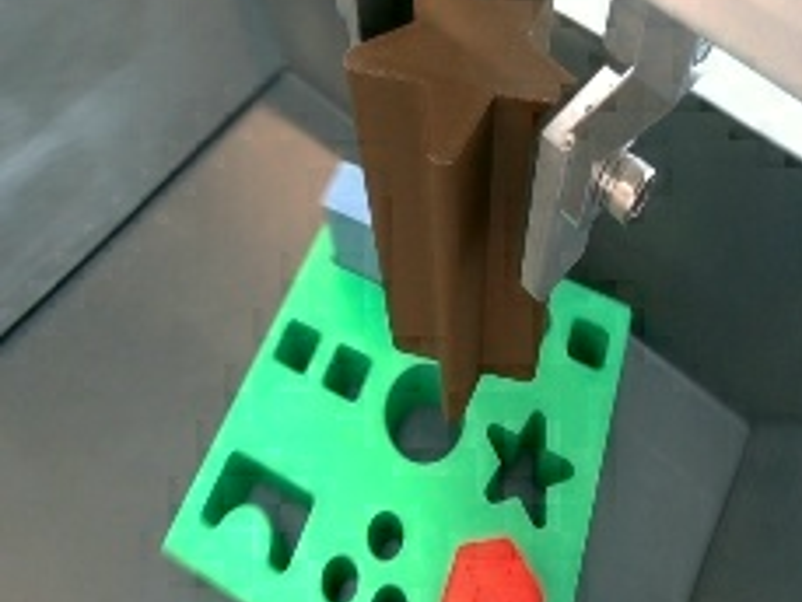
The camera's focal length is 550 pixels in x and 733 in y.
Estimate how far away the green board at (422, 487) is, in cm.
33.9
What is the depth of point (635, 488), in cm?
38.3
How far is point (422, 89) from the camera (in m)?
0.118
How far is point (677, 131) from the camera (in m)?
0.332
